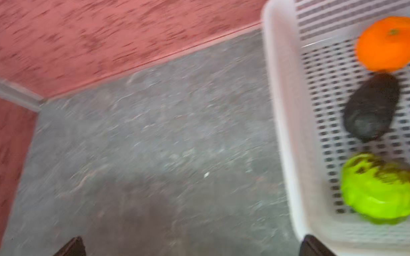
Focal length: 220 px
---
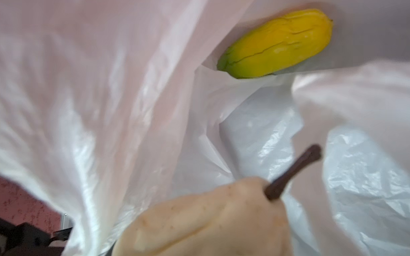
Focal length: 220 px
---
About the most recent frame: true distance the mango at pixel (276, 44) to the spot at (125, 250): 8.2 inches.
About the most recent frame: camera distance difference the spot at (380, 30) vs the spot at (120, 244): 4.9 inches.
